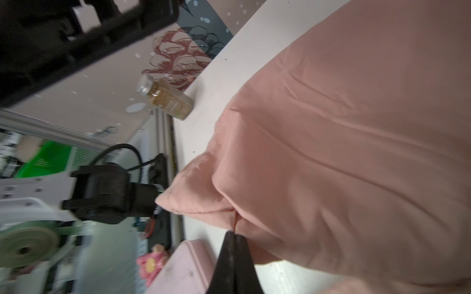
How broad is the small bottle? Answer in a sentence.
=> I'd estimate 5.7 cm.
Estimate the distance from the camera to the cloth at pixel x=331, y=170. Tell me briefly.
=> 15.7 cm or so.
Work out how far the small bottle is from the camera's viewpoint. Answer in a sentence.
=> It's about 36.1 cm away.
